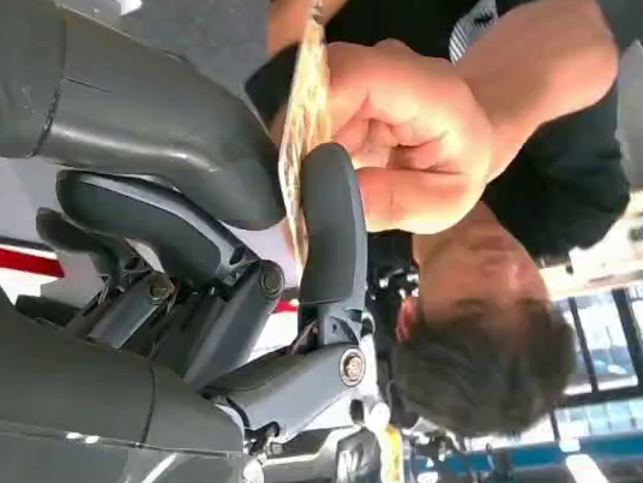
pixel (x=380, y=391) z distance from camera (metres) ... 2.0
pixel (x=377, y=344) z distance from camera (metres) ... 2.0
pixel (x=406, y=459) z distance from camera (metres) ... 2.1
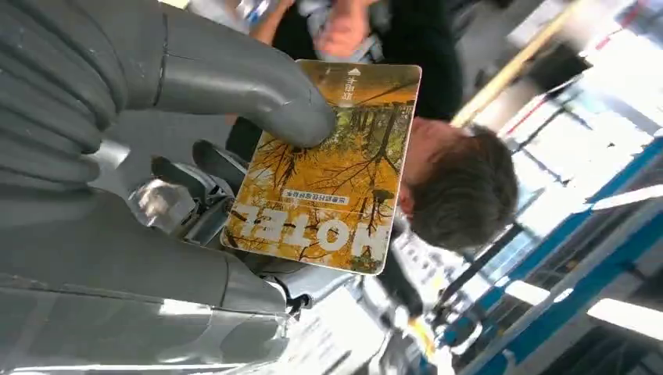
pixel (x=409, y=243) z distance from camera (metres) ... 2.2
